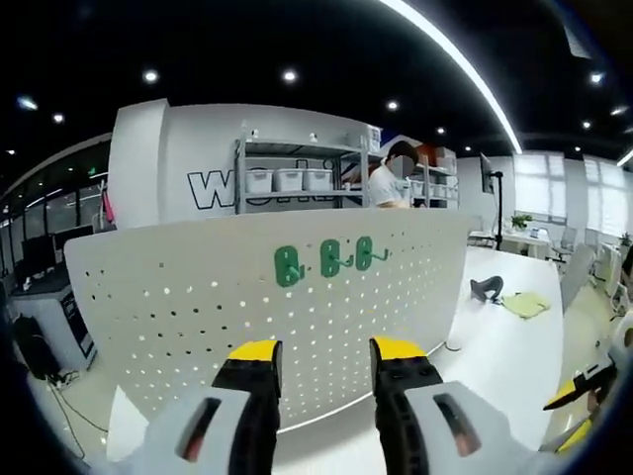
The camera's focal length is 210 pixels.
Compare the depth of the surface at x=329, y=118 and the surface at x=271, y=189; which is closer to the camera?

The surface at x=271, y=189.

Compare the depth of the surface at x=473, y=317 and the surface at x=381, y=284; which is closer to the camera?

The surface at x=381, y=284.

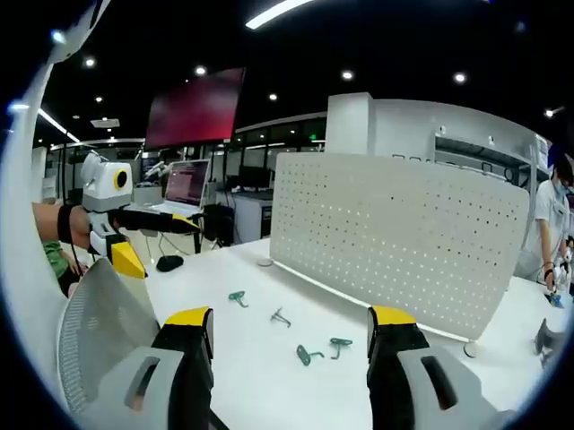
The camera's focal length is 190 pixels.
Compare the depth of the surface at x=347, y=279 and the surface at x=343, y=68; which is closer to the camera?

The surface at x=347, y=279.

Compare the depth of the surface at x=437, y=156 and the surface at x=238, y=345; which is closer to the camera?

The surface at x=238, y=345.

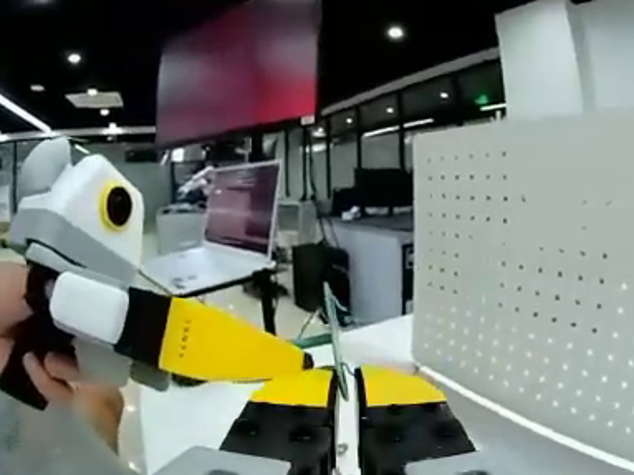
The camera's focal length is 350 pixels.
Compare the depth of the surface at x=608, y=376 and the surface at x=206, y=128; which is closer to the camera?

The surface at x=608, y=376.

Compare the depth of the surface at x=159, y=124 and the surface at x=303, y=222; which is closer to the camera?

The surface at x=159, y=124.

